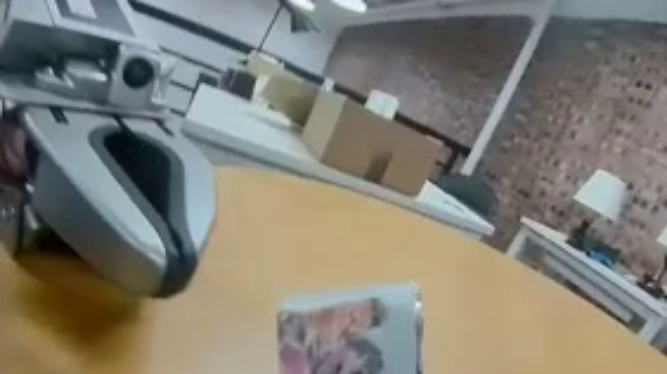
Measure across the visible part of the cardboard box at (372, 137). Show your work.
Actual span ≈ 11.7 cm
Opposite edges: (354, 174), (382, 118)
Span in the image = sqrt((382 - 354)^2 + (174 - 118)^2) = 63 px
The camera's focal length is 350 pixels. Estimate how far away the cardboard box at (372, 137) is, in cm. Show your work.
Depth = focal length * actual span / span in the image = 350 * 11.7 / 63 = 65.0 cm
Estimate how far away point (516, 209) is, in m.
2.464
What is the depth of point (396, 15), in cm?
449.3
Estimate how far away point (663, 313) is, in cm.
98.2
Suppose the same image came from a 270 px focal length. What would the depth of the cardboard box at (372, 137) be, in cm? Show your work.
Depth = focal length * actual span / span in the image = 270 * 11.7 / 63 = 50.1 cm
